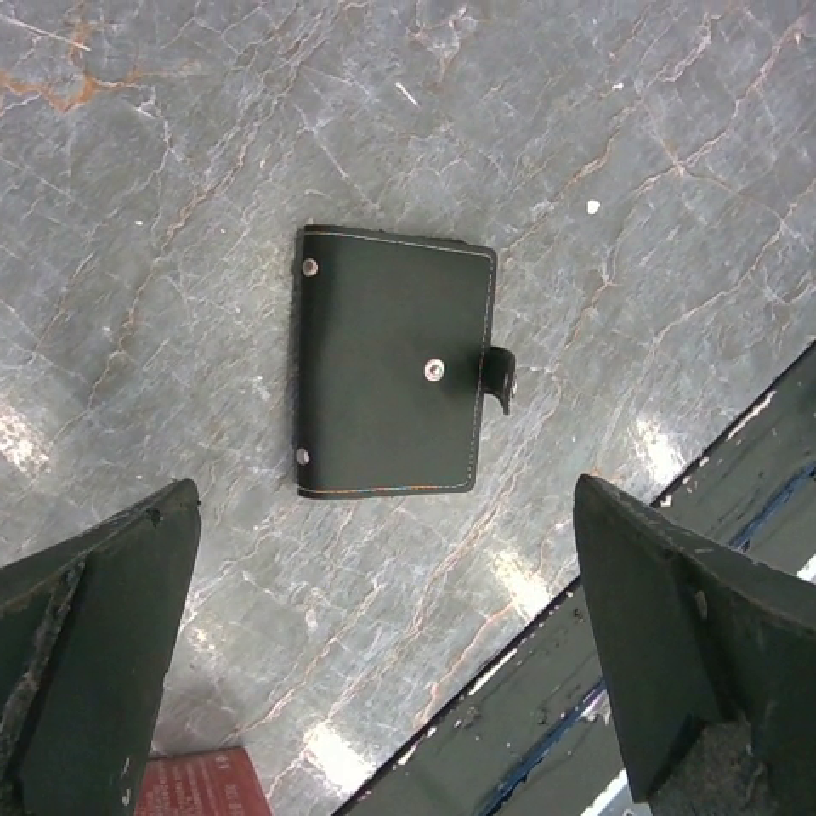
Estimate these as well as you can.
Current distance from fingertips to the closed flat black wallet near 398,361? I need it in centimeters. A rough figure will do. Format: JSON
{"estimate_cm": 12}
